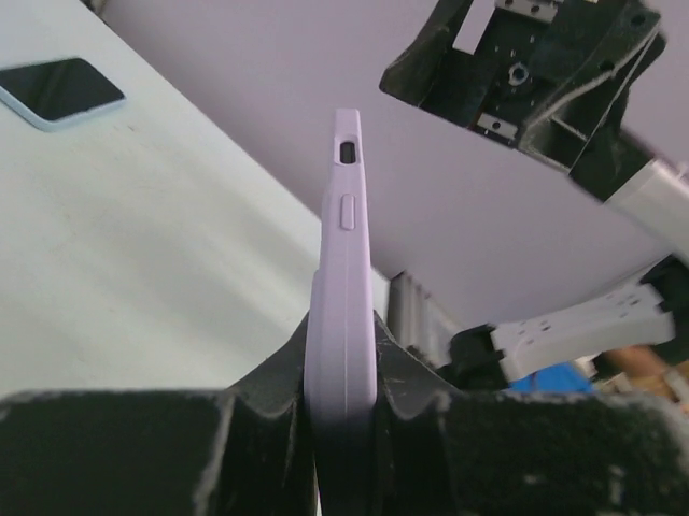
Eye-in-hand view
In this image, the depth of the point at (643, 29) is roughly 0.24 metres.
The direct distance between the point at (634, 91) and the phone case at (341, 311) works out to 0.77 metres.
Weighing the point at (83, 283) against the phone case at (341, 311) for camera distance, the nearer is the phone case at (341, 311).
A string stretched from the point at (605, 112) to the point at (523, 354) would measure 0.34 metres.
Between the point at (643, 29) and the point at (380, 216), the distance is 0.59 metres.
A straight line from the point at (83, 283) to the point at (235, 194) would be 0.28 metres long.
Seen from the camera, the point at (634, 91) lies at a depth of 0.65 metres.
